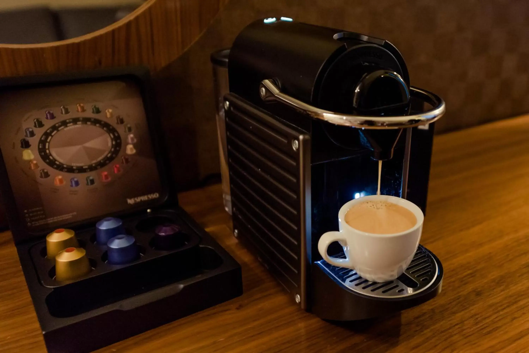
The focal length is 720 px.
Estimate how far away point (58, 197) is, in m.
0.79
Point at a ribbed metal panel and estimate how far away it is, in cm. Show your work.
Position in the image: (270, 191)
Edge pixels: (247, 103), (303, 307)
Size in the image = √((303 − 247)² + (307 − 103)²) = 212 px
True size ≈ 20.4 cm
Distance from the camera = focal length × true size ÷ size in the image = 720 × 20.4 ÷ 212 = 69.3 cm
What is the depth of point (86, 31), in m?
0.84
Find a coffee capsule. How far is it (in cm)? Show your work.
Position in the image: (71, 264)
Edge pixels: (55, 274), (85, 255)
Size in the image = √((85 − 55)² + (274 − 255)²) = 36 px
True size ≈ 3.4 cm
Distance from the camera = focal length × true size ÷ size in the image = 720 × 3.4 ÷ 36 = 68.0 cm
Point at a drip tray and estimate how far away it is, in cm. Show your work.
Position in the image: (390, 288)
Edge pixels: (328, 274), (437, 273)
Size in the image = √((437 − 328)² + (274 − 273)²) = 109 px
True size ≈ 9.6 cm
Distance from the camera = focal length × true size ÷ size in the image = 720 × 9.6 ÷ 109 = 63.4 cm
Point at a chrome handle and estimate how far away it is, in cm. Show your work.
Position in the image: (359, 120)
Edge pixels: (261, 97), (441, 116)
Size in the image = √((441 − 261)² + (116 − 97)²) = 181 px
True size ≈ 14.9 cm
Distance from the camera = focal length × true size ÷ size in the image = 720 × 14.9 ÷ 181 = 59.3 cm
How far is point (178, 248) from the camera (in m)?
0.74
